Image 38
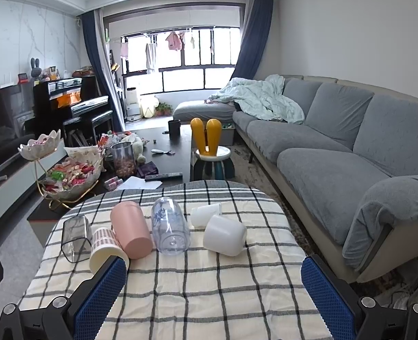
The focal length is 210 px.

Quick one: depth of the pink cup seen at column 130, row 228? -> 35.8 centimetres
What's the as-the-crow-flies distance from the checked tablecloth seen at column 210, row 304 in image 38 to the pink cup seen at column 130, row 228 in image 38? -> 19.6 centimetres
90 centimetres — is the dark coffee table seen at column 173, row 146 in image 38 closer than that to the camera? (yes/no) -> No
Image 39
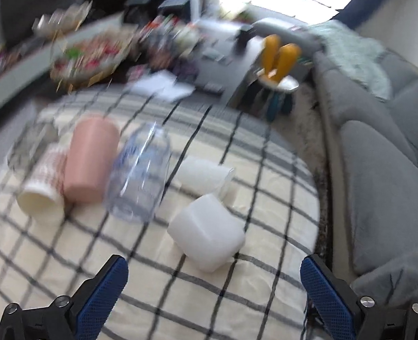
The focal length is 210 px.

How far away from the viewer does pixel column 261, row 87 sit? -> 119.0 centimetres
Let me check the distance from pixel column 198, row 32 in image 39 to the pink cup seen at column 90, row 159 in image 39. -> 122.4 centimetres
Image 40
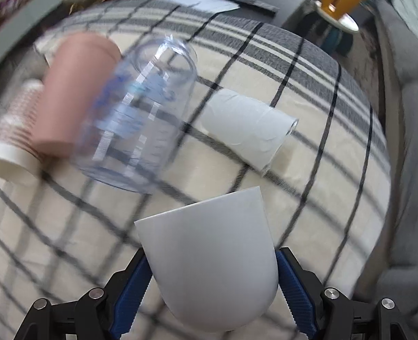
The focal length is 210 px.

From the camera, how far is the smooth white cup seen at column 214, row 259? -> 8.0 centimetres
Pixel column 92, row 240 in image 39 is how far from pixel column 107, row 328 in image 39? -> 10.9 centimetres
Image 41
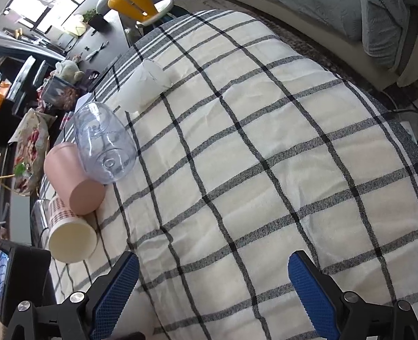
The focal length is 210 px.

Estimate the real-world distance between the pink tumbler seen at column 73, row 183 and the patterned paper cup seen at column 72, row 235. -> 6.6 centimetres
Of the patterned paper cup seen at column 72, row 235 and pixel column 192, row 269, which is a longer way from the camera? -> The patterned paper cup seen at column 72, row 235
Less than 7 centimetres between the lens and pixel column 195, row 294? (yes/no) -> No
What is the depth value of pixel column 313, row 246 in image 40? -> 16.4 centimetres
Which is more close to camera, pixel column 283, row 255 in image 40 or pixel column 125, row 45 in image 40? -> Pixel column 283, row 255 in image 40
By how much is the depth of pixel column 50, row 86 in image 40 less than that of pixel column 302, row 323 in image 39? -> 5.1 centimetres
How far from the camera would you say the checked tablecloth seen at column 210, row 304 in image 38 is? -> 27.4 centimetres
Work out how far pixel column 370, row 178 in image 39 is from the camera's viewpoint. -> 53.9 centimetres
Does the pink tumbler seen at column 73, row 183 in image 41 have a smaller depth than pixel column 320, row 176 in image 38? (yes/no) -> Yes
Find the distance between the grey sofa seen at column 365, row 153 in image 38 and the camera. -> 107.0 centimetres
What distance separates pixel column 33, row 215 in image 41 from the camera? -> 28.4 centimetres
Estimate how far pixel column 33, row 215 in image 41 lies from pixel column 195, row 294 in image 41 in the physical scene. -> 33.6 centimetres
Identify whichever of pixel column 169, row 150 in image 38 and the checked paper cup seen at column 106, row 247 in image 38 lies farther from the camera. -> Pixel column 169, row 150 in image 38
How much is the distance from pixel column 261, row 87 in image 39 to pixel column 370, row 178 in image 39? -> 85.8 centimetres
